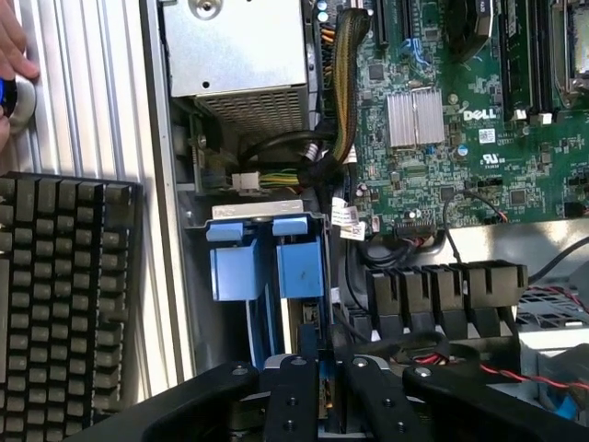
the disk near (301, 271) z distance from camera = 18 cm
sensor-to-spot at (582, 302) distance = 27 cm
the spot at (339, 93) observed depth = 23 cm
